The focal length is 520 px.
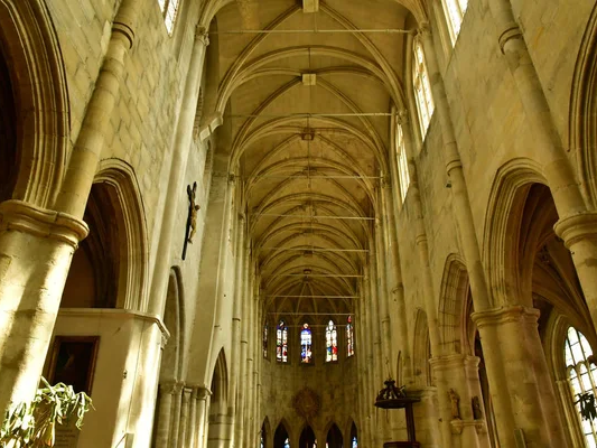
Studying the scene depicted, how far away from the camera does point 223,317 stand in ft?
56.9

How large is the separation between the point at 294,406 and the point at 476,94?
99.8 feet

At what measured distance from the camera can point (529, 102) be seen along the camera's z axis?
7.11 meters

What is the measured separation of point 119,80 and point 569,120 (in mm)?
5917

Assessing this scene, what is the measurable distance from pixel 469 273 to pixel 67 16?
7.55 metres

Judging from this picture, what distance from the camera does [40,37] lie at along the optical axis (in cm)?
557

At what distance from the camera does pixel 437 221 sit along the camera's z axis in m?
12.6

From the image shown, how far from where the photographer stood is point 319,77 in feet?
61.8

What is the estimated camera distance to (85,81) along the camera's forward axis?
6.47m

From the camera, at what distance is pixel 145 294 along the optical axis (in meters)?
8.35

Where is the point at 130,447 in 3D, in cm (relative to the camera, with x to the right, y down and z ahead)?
(-232, 309, 714)

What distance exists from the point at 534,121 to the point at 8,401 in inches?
271

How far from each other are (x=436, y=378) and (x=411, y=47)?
9.63 meters

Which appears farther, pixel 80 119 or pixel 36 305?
pixel 80 119

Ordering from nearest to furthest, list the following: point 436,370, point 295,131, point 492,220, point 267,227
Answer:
point 492,220
point 436,370
point 295,131
point 267,227

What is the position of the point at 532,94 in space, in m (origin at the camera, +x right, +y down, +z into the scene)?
(3.25, -1.79, 7.11)

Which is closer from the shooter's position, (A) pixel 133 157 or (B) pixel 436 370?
(A) pixel 133 157

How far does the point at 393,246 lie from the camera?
17578 mm

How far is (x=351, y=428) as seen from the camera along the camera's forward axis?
34404mm

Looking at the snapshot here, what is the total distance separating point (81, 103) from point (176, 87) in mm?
4631

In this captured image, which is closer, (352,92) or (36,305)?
(36,305)

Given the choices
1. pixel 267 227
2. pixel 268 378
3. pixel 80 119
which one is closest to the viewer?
pixel 80 119

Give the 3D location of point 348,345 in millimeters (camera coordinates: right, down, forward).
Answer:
(3615, 8705, 36872)
